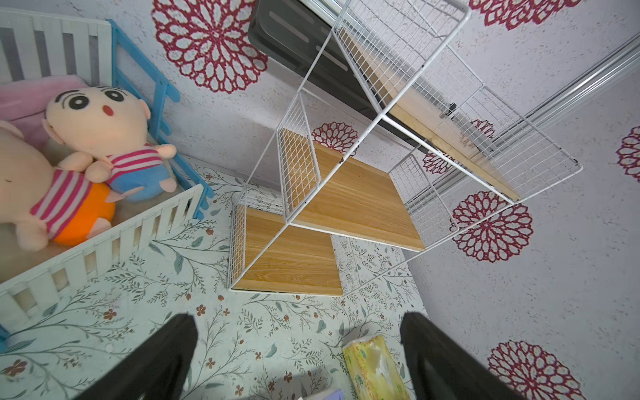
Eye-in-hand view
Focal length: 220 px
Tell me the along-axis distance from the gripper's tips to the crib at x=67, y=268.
0.146 metres

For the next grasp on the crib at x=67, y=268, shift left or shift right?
left

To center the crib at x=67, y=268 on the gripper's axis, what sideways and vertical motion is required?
0.292 metres to the left, then 0.110 metres down

